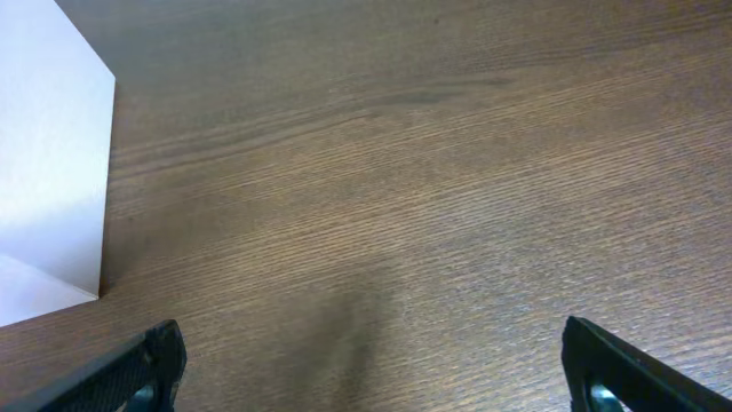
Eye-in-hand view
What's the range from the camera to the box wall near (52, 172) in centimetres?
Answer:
18.9 cm, roughly.
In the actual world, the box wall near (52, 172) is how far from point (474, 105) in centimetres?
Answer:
It comes to 24.9 cm.
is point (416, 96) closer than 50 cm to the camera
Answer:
Yes
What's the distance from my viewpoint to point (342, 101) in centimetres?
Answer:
About 26.2 cm.
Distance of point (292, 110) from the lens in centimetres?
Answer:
About 26.1 cm.
